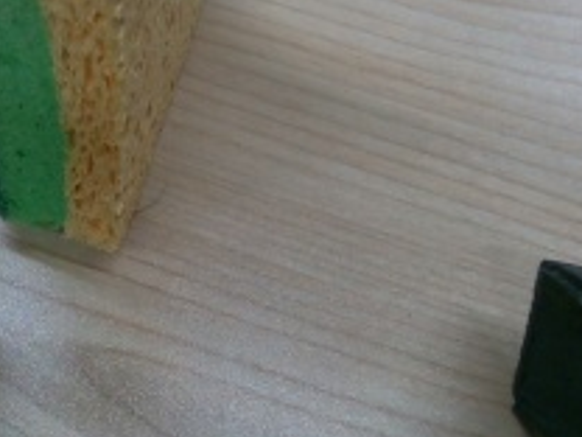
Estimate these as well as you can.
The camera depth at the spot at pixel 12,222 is 10.3cm.
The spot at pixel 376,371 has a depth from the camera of 10.1cm.
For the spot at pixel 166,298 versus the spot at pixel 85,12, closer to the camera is the spot at pixel 85,12.
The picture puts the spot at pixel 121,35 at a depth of 6.4cm.
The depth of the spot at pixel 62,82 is 7.1cm.
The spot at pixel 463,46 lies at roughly 14.0cm from the camera.
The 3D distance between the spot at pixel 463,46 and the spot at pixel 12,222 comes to 10.1cm.
